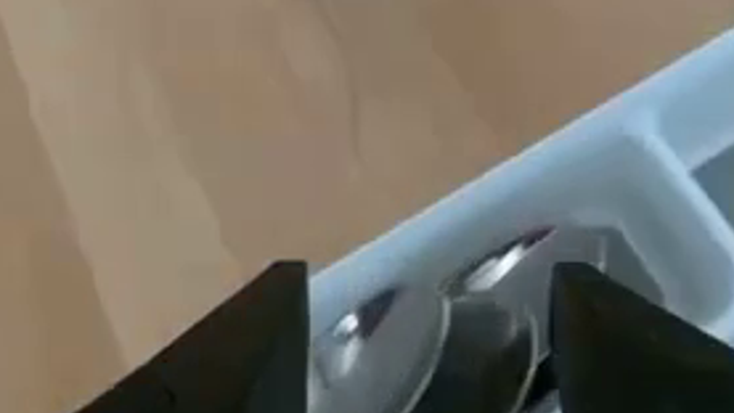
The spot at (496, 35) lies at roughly 11.5 in from the camera.
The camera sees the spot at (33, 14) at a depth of 12.9 in.
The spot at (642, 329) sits 3.5 in from the camera.
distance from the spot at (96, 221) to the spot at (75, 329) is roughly 1.5 in
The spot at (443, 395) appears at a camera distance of 8.4 in.
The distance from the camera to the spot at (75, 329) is 11.3 in.
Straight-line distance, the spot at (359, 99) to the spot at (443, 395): 4.6 in.
